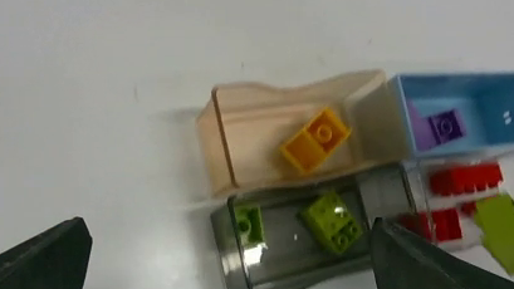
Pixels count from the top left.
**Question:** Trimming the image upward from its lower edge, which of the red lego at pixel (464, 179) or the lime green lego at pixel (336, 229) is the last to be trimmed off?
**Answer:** the red lego

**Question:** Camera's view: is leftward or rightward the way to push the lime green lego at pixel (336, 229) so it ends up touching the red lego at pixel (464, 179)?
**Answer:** rightward

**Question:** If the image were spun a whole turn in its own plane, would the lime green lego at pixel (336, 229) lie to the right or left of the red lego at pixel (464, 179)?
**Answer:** left

